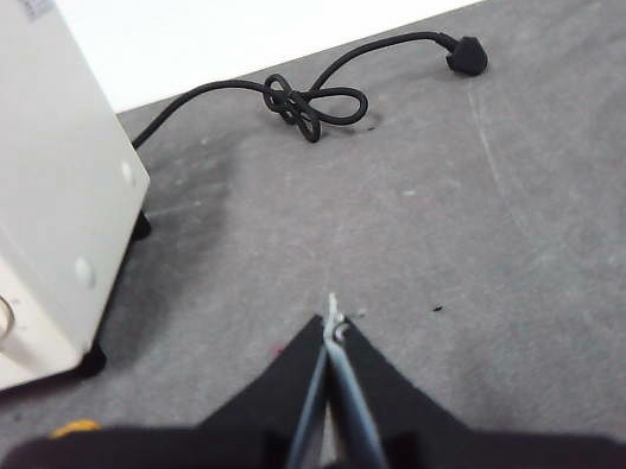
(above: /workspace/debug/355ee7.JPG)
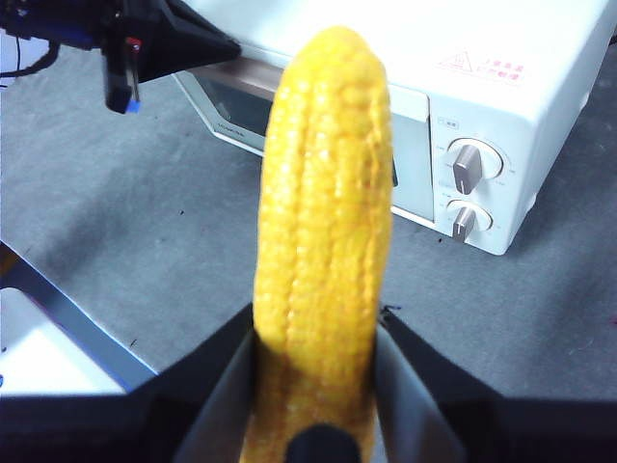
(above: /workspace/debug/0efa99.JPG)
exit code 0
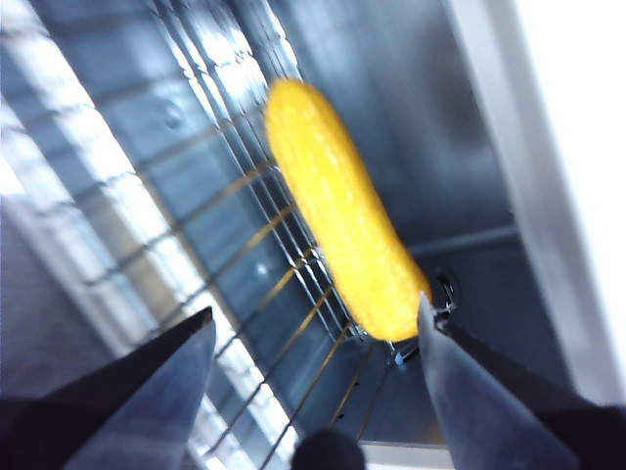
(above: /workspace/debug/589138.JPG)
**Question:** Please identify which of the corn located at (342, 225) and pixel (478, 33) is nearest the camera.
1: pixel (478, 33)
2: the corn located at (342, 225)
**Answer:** 1

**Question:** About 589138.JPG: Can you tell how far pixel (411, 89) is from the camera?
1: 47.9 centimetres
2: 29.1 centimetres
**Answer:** 2

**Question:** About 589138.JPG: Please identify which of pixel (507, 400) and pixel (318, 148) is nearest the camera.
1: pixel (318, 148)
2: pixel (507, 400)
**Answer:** 2

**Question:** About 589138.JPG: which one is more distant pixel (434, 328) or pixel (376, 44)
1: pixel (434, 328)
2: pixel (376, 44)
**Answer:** 2

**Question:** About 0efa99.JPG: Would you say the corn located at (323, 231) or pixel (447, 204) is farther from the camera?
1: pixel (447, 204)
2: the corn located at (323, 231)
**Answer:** 1

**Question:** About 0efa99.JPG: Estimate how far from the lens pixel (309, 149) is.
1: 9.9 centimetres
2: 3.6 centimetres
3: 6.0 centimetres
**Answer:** 1

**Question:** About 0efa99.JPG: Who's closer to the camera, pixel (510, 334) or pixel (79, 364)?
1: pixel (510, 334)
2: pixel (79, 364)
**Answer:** 1

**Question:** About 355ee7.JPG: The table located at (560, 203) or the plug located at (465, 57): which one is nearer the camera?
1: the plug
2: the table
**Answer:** 2

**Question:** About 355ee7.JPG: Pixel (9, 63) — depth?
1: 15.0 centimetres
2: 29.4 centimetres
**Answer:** 2

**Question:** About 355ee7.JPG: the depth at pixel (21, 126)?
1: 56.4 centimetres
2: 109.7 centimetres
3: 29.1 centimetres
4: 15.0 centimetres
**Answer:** 3

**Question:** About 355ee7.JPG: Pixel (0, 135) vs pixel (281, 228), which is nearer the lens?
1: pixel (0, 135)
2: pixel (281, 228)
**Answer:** 1

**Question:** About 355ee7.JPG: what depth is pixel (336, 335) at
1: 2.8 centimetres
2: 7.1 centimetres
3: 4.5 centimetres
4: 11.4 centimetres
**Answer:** 4

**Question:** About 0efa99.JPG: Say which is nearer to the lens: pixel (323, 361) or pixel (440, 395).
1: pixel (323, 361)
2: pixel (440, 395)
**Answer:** 2

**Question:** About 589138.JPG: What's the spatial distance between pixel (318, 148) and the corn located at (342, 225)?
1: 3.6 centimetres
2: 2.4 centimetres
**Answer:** 1

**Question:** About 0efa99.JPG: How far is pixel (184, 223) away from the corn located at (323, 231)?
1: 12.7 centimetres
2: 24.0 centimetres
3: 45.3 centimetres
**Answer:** 3

